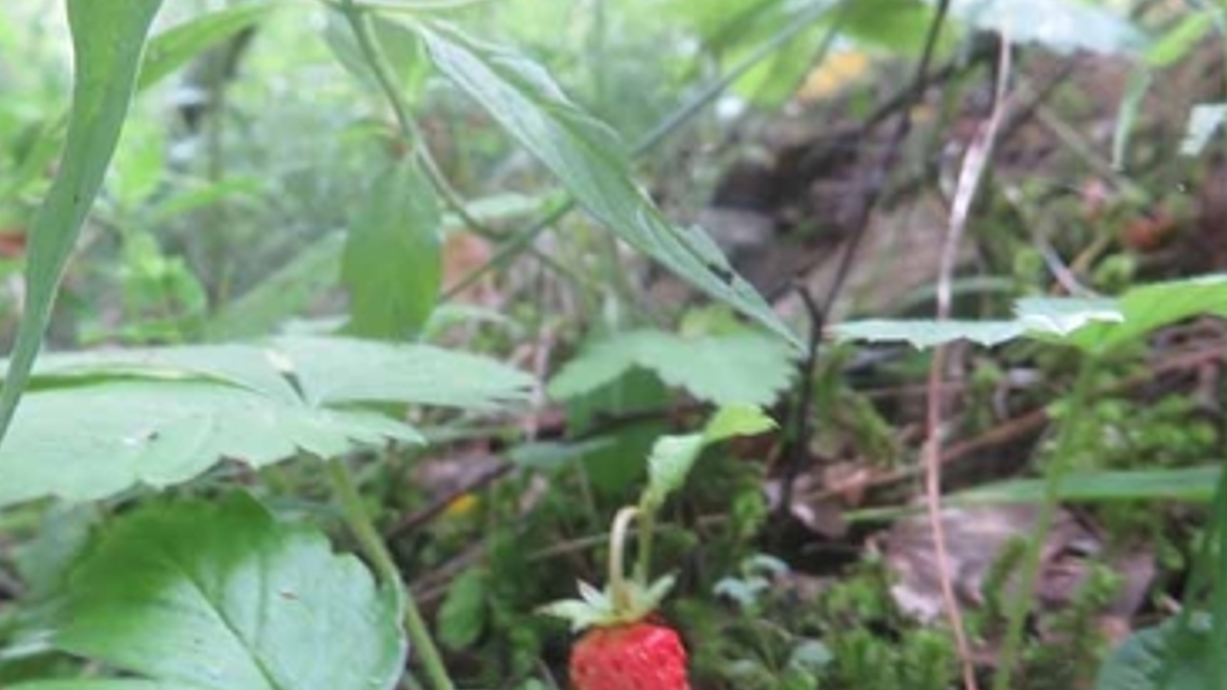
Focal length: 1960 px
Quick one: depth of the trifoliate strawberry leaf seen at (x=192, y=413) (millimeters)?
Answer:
175 mm
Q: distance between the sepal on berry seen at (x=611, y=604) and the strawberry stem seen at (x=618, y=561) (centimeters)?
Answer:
0.4 cm
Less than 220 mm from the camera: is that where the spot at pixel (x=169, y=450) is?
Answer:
yes
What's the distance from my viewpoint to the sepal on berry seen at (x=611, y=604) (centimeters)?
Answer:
17.4 cm
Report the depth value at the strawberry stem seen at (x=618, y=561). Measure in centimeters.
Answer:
17.3 cm
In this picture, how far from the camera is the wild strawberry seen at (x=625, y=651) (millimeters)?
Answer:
170 mm
